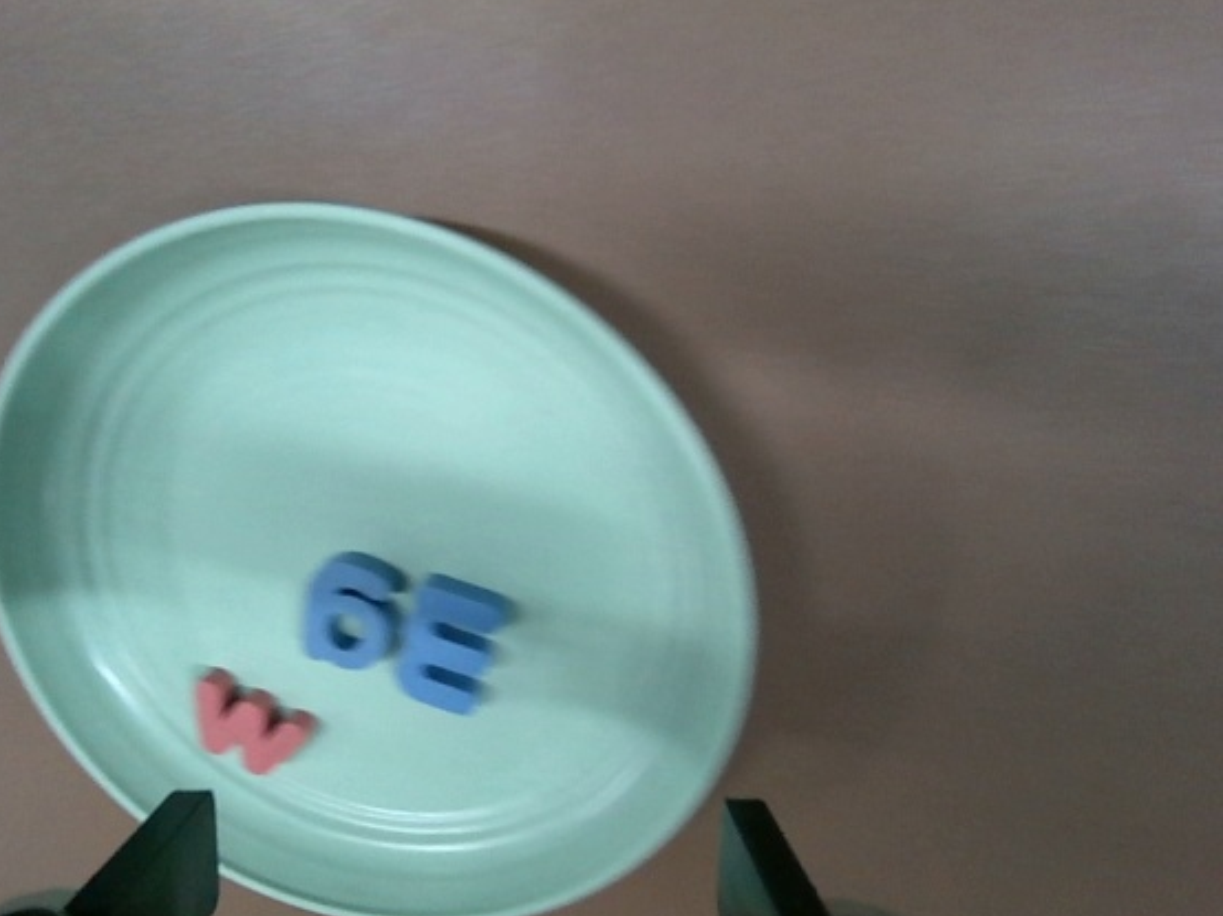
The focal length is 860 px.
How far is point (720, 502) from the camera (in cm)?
18.1
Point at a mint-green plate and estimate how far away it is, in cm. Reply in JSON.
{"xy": [268, 391], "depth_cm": 21.8}
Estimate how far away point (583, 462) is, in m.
0.21
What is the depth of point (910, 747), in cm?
22.9
